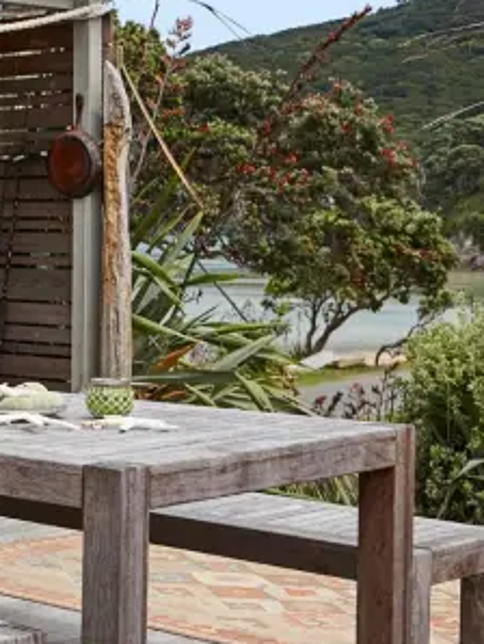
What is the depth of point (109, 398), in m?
3.44
